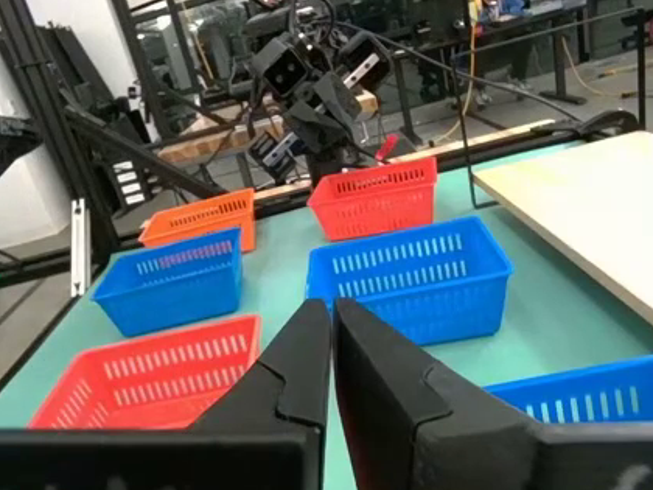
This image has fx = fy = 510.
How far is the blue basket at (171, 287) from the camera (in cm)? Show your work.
Physical size ≈ 14.0 cm
Edges: (96, 303), (240, 268)
Size in pixels = √((240 - 96)² + (303 - 268)²) = 148 px
Distance from the camera = focal length × physical size / size in pixels = 510 × 14.0 / 148 = 48.2 cm
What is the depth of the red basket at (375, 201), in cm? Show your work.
Physical size ≈ 13.0 cm
Edges: (314, 211), (432, 190)
Size in pixels = √((432 - 314)² + (211 - 190)²) = 120 px
Distance from the camera = focal length × physical size / size in pixels = 510 × 13.0 / 120 = 55.2 cm
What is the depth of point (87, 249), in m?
0.699
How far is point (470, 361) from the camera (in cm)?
35.0
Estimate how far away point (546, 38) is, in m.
3.355
